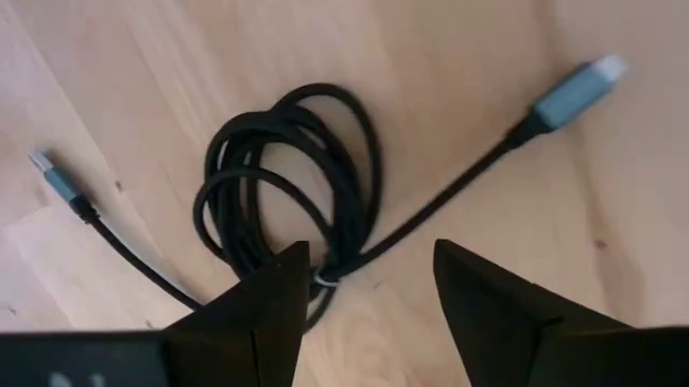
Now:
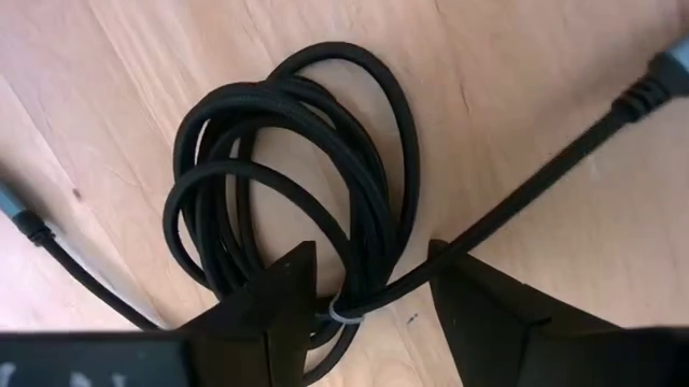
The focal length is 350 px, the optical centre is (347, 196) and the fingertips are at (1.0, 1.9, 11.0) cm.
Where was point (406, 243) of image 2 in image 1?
[371, 226]
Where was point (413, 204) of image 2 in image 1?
[376, 197]
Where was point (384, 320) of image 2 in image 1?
[356, 285]
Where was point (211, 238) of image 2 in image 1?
[229, 225]
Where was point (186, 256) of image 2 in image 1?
[209, 238]
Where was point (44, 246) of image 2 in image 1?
[92, 224]
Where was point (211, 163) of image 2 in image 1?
[230, 170]
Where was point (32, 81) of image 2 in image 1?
[87, 95]
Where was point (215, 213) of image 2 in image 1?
[231, 202]
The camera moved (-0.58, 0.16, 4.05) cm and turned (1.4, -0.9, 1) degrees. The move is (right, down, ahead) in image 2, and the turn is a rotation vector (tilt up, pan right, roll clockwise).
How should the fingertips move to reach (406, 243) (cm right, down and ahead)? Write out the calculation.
Match in image 1: (371, 226)
Lens distortion: small
Without the rotation = (371, 226) rotated by (-1.4, 0.9, -1) degrees = (377, 234)
Disparity in x = 377 - 406 = -29 px
Pixels from centre = 377 - 347 = 30 px
Depth = (focal length · move right - pixels from centre · move ahead) / disparity = (350 · (-0.58) - 30 · 4.05) / (-29) = (-203 - 121.5) / (-29) = -324.5 / (-29) = 11.2 cm
Right of the camera = (x - centre x) · depth / focal length = (406 - 347) · 11.2 / 350 = 1.9 cm
Down from the camera = (y - centre y) · depth / focal length = (243 - 196) · 11.2 / 350 = 1.5 cm
From the fingertips = (right, down, depth) - fingertips = (1.9, 1.5, 11.2) - (1.0, 1.9, 11.0) = (0.9, -0.4, 0.2) cm
Would the fingertips close on that exact spot? yes
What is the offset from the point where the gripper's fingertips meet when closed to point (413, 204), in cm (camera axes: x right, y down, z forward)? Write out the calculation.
Match in image 1: (376, 197)
Lens distortion: small
Without the rotation = (376, 197) rotated by (-1.4, 0.9, -1) degrees = (382, 205)
Disparity in x = 382 - 413 = -31 px
Pixels from centre = 382 - 347 = 35 px
Depth = (focal length · move right - pixels from centre · move ahead) / disparity = (350 · (-0.58) - 35 · 4.05) / (-31) = (-203 - 141.75) / (-31) = -344.75 / (-31) = 11.1 cm
Right of the camera = (x - centre x) · depth / focal length = (413 - 347) · 11.1 / 350 = 2.1 cm
Down from the camera = (y - centre y) · depth / focal length = (204 - 196) · 11.1 / 350 = 0.3 cm
From the fingertips = (right, down, depth) - fingertips = (2.1, 0.3, 11.1) - (1.0, 1.9, 11.0) = (1.1, -1.6, 0.1) cm
Would the fingertips close on that exact spot? maybe
